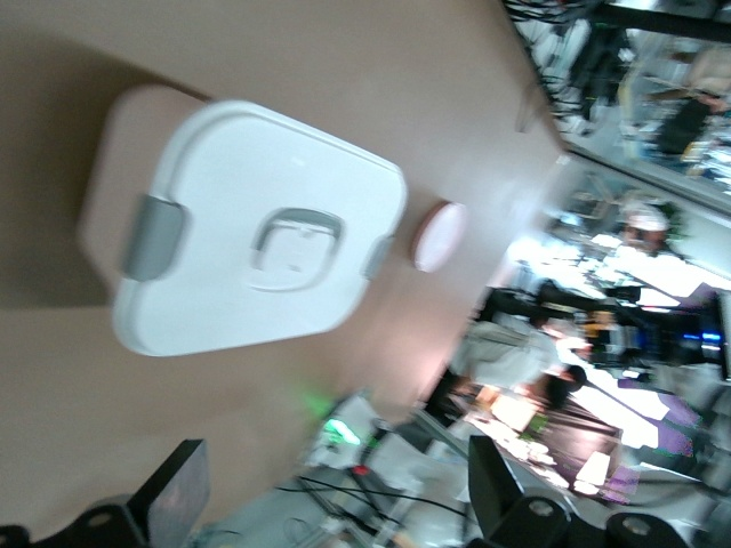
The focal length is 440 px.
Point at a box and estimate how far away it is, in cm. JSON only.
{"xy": [251, 240], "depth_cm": 39.3}
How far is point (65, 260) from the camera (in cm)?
44.1
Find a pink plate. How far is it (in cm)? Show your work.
Position in the image: (440, 233)
Edges: (420, 271), (455, 202)
Span in the image = √((455 − 420)² + (271 − 202)²) = 77 px
Real span ≈ 18.5 cm
Distance from the camera = focal length × real span / span in the image = 440 × 18.5 / 77 = 105.7 cm
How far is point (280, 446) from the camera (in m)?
1.035
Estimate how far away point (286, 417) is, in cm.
97.7
